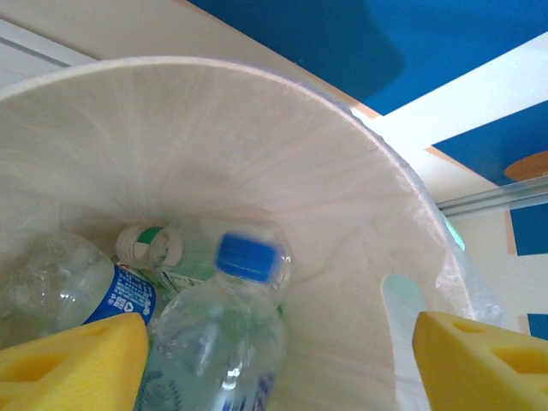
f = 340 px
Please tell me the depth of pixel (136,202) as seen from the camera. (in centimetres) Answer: Estimated at 22.6 cm.
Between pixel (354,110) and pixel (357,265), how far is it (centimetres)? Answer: I get 31.6 cm.
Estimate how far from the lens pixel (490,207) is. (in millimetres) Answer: Pixel (490,207) sits about 719 mm away.
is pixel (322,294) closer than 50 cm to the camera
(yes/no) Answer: yes
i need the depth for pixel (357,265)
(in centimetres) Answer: Maybe 22.7 cm.
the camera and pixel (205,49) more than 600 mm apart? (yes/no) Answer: no
